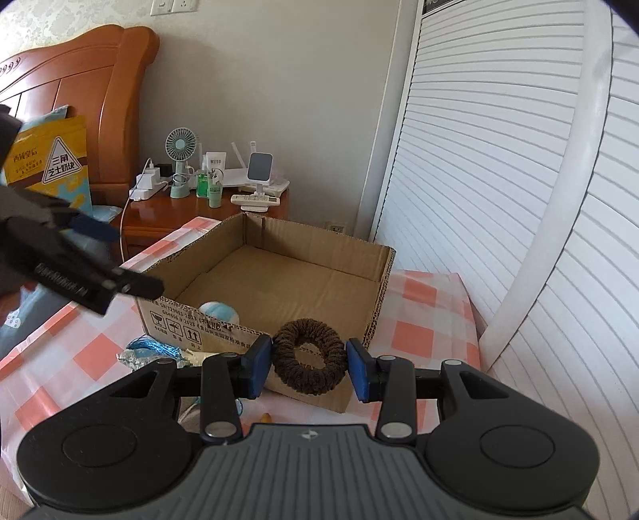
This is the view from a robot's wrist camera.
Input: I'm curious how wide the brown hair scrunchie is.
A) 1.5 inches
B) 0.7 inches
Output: A) 1.5 inches
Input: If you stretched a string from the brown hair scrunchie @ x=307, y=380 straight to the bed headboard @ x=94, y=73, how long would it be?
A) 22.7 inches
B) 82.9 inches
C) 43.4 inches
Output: C) 43.4 inches
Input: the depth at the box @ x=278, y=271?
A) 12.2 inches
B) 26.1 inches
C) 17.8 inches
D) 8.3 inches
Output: C) 17.8 inches
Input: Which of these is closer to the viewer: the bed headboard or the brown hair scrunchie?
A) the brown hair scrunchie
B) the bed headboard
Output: A) the brown hair scrunchie
